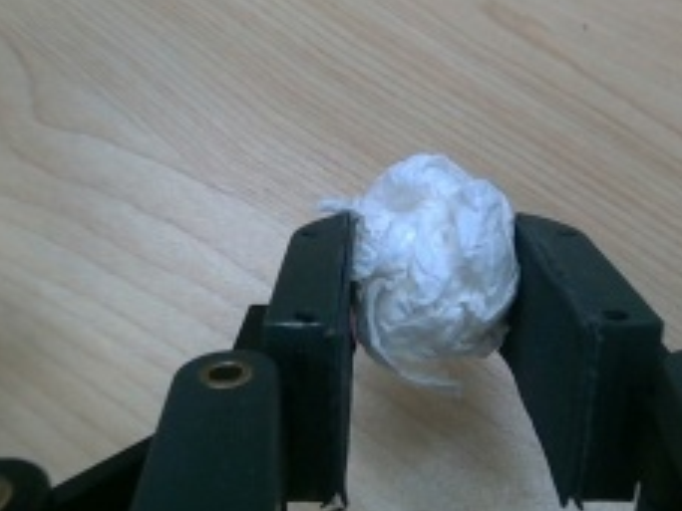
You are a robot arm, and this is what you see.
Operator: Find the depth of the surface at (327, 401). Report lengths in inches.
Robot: 3.0in
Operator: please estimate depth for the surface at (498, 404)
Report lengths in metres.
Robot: 0.135m
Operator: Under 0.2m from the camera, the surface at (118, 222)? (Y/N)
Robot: Y
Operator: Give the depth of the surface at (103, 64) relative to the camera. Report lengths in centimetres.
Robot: 18.6cm
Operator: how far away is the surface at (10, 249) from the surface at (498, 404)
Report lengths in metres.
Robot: 0.119m
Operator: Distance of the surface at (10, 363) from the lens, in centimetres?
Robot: 14.8cm
